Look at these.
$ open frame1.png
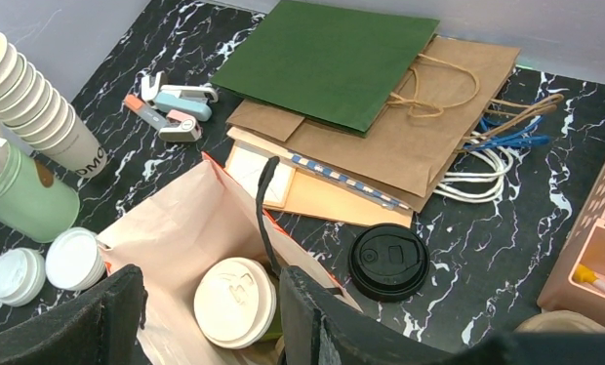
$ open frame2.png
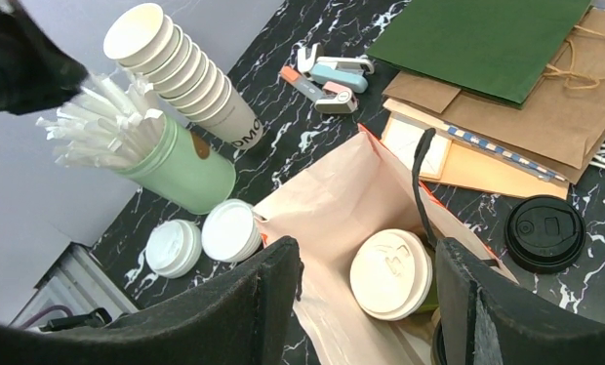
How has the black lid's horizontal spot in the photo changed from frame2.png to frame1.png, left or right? left
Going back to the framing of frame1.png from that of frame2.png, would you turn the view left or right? right
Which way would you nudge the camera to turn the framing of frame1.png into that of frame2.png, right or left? left
